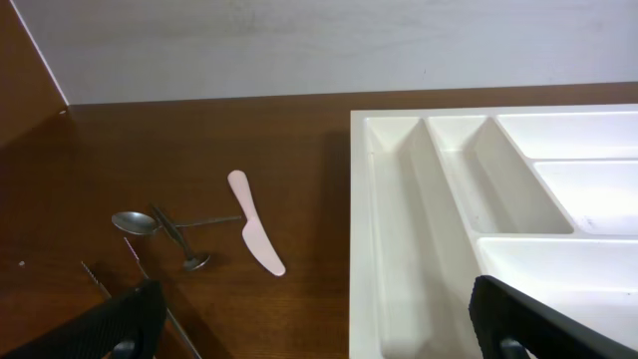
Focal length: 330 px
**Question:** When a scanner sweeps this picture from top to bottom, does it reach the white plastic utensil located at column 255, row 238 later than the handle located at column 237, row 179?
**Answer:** yes

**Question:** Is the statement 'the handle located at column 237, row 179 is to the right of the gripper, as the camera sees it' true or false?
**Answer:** false

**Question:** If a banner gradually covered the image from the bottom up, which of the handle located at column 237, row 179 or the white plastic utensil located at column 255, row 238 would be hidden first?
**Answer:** the white plastic utensil

